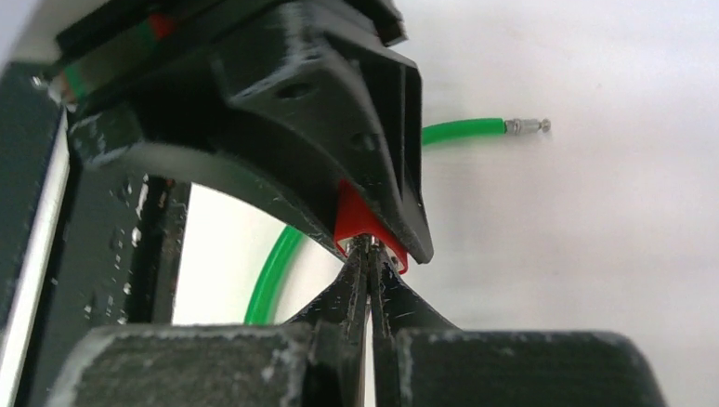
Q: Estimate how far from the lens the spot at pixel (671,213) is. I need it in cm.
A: 26.8 cm.
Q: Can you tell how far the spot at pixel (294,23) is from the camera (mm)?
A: 73 mm.
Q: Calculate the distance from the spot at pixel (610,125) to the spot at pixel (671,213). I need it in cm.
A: 7.4 cm.
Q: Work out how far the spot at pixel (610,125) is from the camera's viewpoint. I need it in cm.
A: 28.9 cm.
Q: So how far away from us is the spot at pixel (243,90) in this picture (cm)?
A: 7.6 cm.
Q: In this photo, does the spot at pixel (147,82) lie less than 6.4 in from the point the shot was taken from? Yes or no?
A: Yes.
